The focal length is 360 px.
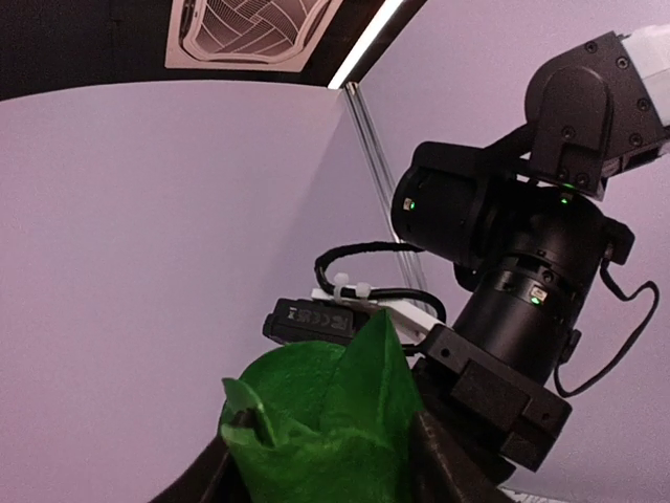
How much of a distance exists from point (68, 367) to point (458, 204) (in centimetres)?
59.2

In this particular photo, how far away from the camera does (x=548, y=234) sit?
5.93 inches

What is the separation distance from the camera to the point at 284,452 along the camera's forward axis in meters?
0.067

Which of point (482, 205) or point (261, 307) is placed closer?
point (482, 205)

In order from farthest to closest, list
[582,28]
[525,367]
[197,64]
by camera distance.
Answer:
[197,64] → [582,28] → [525,367]

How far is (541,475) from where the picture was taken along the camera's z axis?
1.533ft

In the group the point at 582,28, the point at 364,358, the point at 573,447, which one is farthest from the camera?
the point at 573,447

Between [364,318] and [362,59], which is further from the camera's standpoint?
[362,59]

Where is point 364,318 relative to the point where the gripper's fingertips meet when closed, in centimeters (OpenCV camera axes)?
(1.6, -1.7, 7.9)

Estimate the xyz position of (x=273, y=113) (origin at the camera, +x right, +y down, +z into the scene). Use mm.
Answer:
(-131, -299, 759)

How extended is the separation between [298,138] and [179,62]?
191.1 cm

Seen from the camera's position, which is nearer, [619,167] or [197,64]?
[619,167]

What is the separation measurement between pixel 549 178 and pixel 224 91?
744 mm

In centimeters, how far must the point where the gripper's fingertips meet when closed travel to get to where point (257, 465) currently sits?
3.2

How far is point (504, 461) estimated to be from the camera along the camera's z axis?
0.114 m

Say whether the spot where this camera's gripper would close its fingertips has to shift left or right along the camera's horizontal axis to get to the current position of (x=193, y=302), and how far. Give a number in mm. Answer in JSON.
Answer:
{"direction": "left", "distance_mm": 234}

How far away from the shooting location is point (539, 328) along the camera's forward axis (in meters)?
0.133

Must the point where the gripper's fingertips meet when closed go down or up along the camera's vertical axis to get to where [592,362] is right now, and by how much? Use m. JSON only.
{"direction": "down", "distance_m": 0.116}

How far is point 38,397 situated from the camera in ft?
1.313

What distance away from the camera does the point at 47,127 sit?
0.525 metres

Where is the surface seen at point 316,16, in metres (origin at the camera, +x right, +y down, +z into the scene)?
(-0.097, -1.474, 1.962)

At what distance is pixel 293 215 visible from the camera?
698 mm

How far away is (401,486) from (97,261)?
60.3 centimetres

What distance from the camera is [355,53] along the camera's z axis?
2330 mm

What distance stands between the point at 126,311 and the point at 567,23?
82.4cm

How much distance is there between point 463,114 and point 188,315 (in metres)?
0.596

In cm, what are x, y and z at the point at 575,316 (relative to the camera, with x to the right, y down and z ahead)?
(11.7, 3.4, 14.2)
